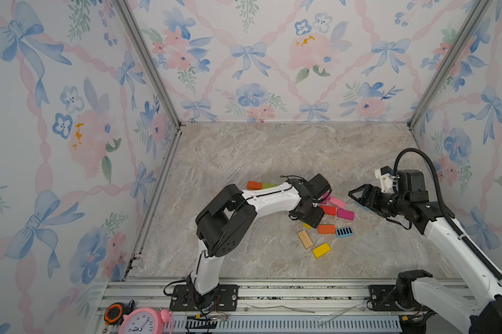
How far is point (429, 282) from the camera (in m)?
0.632
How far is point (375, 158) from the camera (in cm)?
110.8
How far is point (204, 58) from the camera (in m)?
1.006
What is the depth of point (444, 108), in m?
1.046
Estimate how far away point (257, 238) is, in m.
0.878
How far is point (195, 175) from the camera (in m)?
1.043
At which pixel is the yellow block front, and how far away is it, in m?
(325, 248), 0.852 m
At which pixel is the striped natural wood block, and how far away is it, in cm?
(306, 240), 86.1 cm
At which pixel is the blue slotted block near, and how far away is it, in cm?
(347, 231), 88.2 cm
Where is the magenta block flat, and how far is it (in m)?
(342, 213), 0.935 m
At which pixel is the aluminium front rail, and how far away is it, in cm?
(341, 301), 76.8 cm
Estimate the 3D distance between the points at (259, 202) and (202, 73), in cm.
73.6
